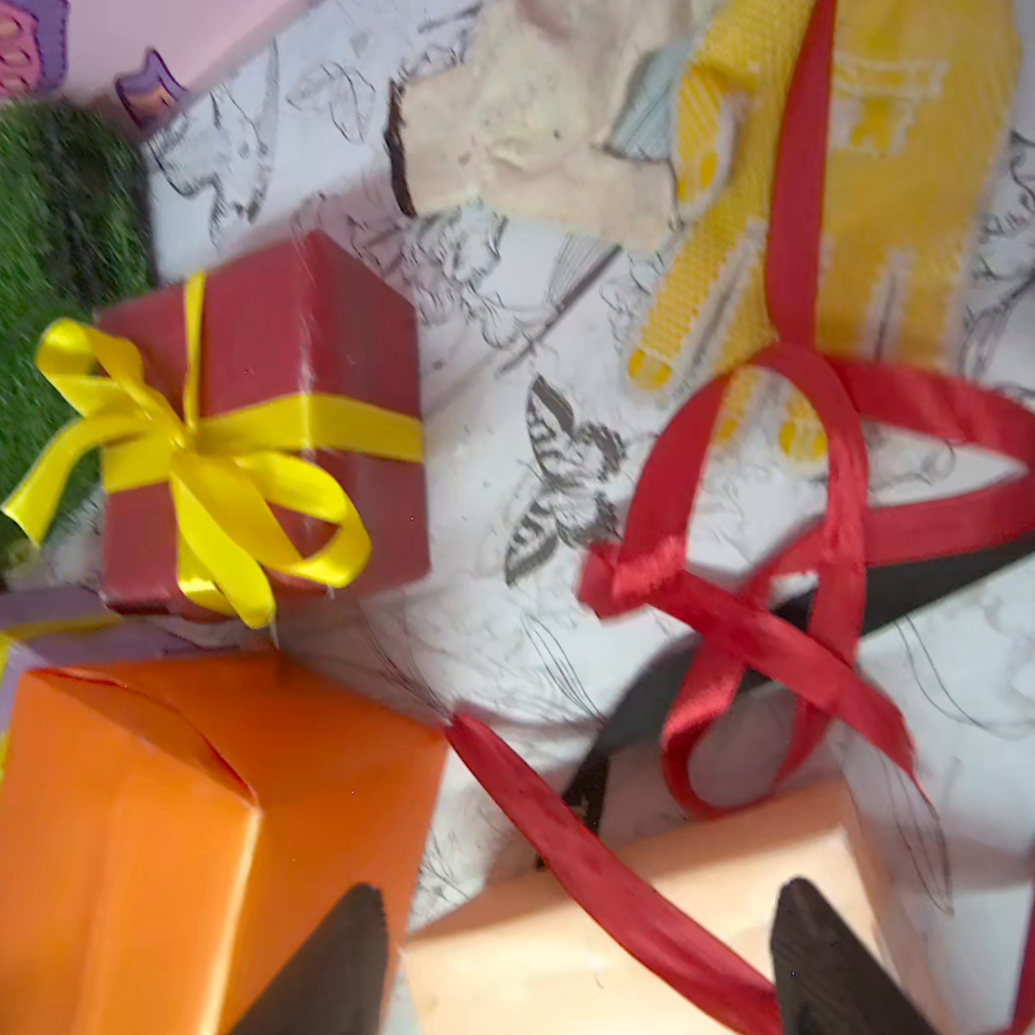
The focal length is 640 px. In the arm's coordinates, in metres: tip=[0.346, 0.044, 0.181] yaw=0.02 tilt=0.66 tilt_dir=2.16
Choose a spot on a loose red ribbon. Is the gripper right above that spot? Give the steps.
Loose red ribbon: pixel (844, 498)
Going straight down, the gripper lands at: (749, 730)
Offset right in the image ≈ 0.038 m
Offset up in the image ≈ 0.084 m
Image right, in the arm's axes = (cos(yaw), sin(yaw)) = (cos(0.02), sin(0.02)) = (1.000, 0.020)
Image up, in the arm's axes = (-sin(yaw), cos(yaw)) = (-0.020, 1.000)
Move = offset right * image right + offset up * image up = 0.038 * (1.000, 0.020) + 0.084 * (-0.020, 1.000) = (0.036, 0.085) m
Goal = tip + move = (0.346, 0.044) + (0.036, 0.085) = (0.382, 0.129) m
Length of the move = sqrt(0.036^2 + 0.085^2) = 0.092 m
Lined up (within 0.02 m)? 0.092 >= 0.02, so no
